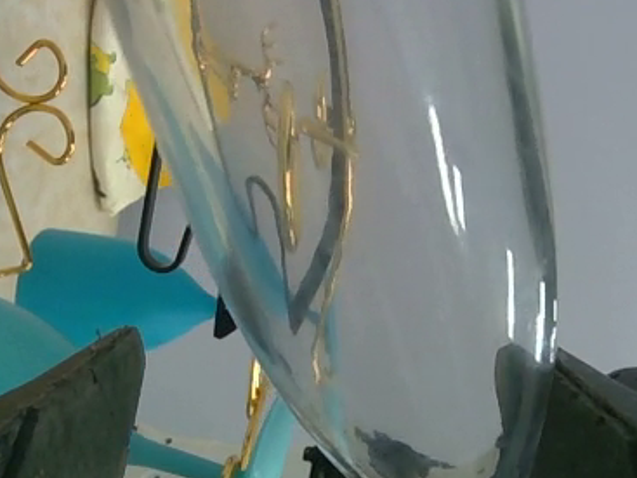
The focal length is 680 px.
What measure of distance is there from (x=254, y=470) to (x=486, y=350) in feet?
0.500

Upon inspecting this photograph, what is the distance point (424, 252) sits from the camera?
106mm

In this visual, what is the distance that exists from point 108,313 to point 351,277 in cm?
33.0

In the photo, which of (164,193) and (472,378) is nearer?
(472,378)

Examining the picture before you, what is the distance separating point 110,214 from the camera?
0.860 meters

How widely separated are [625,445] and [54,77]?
0.645m

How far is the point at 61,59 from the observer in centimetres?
60.8

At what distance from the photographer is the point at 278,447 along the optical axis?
256mm

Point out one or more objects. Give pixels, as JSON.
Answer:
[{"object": "clear wine glass", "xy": [363, 152]}]

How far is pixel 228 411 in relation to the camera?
3.283 feet

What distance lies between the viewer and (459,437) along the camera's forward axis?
0.112 metres

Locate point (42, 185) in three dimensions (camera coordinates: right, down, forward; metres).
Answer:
(-0.268, -0.052, 0.659)

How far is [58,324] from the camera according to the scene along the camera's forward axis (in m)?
0.406

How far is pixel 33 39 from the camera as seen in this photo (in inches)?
22.85

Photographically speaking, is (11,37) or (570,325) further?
(570,325)

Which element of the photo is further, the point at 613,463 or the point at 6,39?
the point at 6,39

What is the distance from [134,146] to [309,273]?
0.747 meters

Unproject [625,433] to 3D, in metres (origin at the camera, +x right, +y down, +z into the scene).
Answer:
(0.040, 0.025, 0.087)
